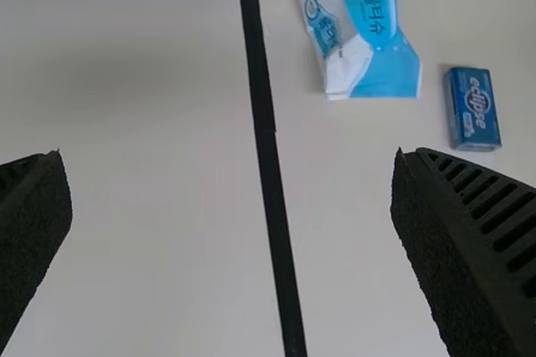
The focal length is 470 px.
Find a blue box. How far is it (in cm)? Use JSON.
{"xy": [474, 108], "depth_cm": 43.0}
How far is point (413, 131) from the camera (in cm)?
43.5
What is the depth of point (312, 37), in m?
0.447
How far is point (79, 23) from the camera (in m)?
0.434
